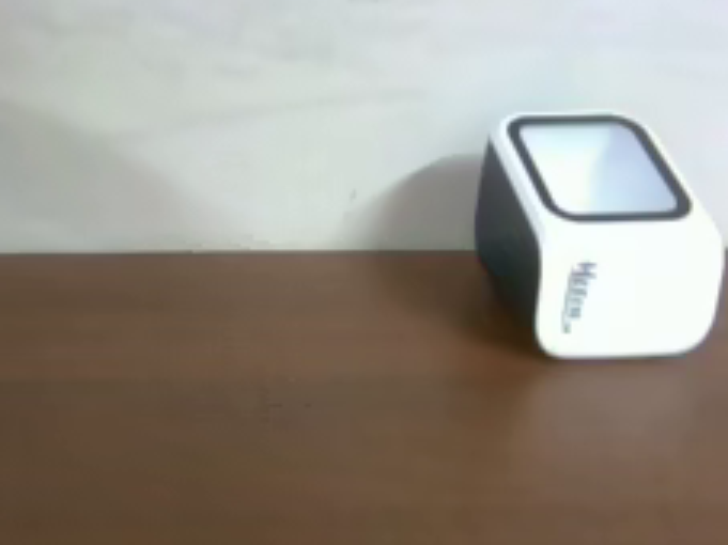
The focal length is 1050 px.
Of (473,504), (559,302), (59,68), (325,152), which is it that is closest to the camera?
(473,504)

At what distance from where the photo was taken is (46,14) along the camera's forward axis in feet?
1.831

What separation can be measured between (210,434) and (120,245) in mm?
207

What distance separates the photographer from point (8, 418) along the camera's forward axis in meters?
0.440

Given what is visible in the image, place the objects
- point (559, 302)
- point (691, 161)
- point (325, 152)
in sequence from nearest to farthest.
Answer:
point (559, 302) < point (325, 152) < point (691, 161)

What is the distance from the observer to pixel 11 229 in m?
0.598

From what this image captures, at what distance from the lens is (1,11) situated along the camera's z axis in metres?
0.552

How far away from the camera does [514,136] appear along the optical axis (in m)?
0.589

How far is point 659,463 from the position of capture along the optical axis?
467 millimetres

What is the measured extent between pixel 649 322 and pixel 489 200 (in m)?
0.114

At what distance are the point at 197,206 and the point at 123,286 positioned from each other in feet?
0.241

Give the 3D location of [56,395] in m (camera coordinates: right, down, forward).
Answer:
(-0.140, 0.056, 0.462)

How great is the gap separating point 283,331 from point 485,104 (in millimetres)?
187

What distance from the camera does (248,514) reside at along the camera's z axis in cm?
39.8

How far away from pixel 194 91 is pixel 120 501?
274 mm

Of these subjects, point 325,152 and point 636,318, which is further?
point 325,152

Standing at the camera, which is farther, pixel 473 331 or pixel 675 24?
pixel 675 24

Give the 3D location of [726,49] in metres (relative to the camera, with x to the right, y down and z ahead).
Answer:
(0.194, -0.121, 0.653)

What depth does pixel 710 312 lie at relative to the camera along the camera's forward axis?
552 millimetres

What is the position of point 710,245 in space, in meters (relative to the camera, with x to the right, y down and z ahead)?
(0.158, -0.011, 0.541)

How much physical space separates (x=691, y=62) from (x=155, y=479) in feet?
1.328

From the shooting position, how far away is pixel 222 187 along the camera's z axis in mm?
618

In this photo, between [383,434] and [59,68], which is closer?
[383,434]
